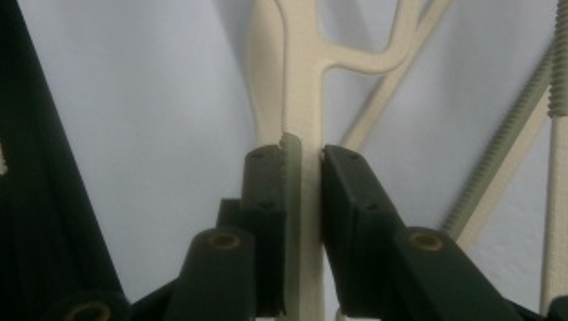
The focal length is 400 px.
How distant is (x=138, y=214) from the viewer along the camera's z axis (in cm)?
16.4

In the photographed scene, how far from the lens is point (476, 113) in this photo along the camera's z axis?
165 mm

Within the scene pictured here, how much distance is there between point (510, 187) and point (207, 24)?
0.467 ft

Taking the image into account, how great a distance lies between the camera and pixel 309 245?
0.090 meters

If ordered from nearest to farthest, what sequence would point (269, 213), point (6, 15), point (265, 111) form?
point (269, 213) < point (265, 111) < point (6, 15)

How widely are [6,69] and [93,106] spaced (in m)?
0.121

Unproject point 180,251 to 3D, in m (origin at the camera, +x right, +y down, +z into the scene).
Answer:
(-0.043, 0.038, 0.164)

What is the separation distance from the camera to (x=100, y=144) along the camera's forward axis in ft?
0.538

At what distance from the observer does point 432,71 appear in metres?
0.165

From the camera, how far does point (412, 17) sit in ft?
0.516

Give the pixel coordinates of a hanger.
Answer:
[307, 69]

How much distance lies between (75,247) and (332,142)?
17.7 cm

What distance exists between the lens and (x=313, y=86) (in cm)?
9.8

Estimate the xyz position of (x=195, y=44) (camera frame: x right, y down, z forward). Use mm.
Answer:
(-38, -49, 164)

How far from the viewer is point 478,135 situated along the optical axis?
16.5 centimetres

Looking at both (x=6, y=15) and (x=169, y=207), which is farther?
(x=6, y=15)

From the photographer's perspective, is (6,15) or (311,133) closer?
(311,133)

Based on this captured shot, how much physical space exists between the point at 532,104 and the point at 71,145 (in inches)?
7.54
